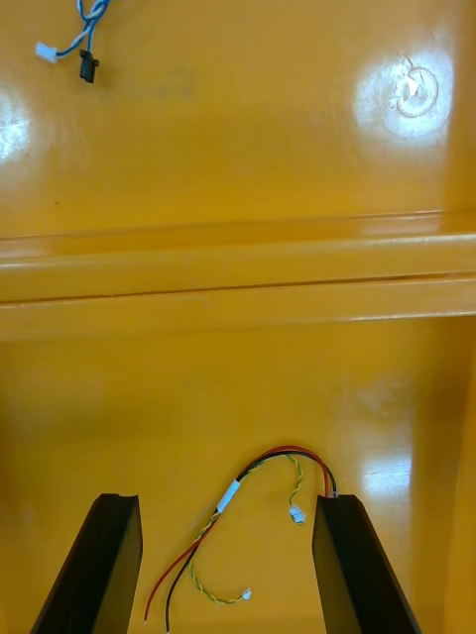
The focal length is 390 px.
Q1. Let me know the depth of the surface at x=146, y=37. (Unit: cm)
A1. 17.5 cm

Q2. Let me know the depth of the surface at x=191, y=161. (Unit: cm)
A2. 19.0 cm

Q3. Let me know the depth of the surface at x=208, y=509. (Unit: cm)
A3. 24.4 cm

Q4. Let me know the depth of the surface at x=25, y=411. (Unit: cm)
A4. 22.4 cm

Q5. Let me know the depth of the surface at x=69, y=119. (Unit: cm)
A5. 18.3 cm

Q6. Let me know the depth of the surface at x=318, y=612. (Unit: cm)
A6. 26.9 cm

